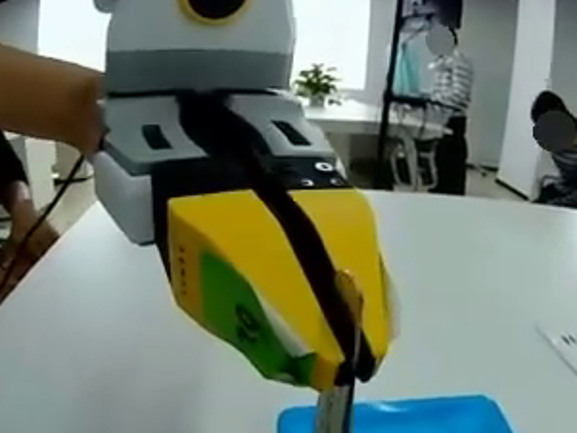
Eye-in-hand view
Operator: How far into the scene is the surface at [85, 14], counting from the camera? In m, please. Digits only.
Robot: 3.81
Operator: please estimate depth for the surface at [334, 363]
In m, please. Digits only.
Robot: 0.06
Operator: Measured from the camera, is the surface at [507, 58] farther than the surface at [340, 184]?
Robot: yes
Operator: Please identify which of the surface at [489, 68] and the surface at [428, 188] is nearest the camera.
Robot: surface at [428, 188]
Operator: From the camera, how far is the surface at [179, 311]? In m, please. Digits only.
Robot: 0.36
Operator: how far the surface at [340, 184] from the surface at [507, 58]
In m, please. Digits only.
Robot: 4.83
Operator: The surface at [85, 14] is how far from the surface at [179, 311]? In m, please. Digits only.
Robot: 4.80
